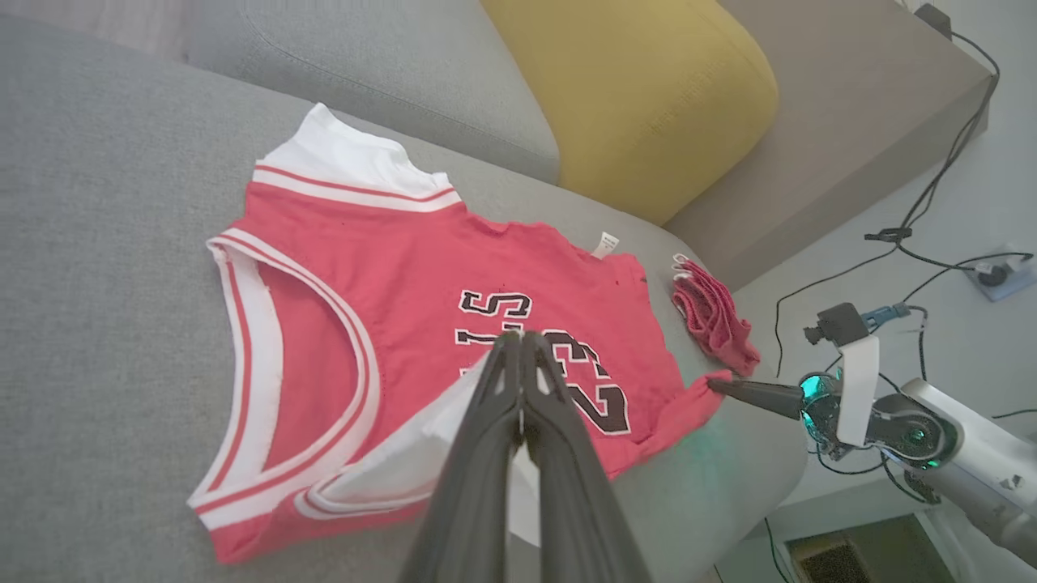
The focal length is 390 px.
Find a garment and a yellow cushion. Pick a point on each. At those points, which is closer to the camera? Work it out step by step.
Garment: at (703, 300), depth ≈ 54.0 cm
Yellow cushion: at (646, 71), depth ≈ 74.2 cm
Compare the depths: 54.0 < 74.2
Closer to the camera: garment
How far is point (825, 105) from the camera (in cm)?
74.0
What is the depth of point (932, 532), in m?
0.763
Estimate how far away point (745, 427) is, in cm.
51.8
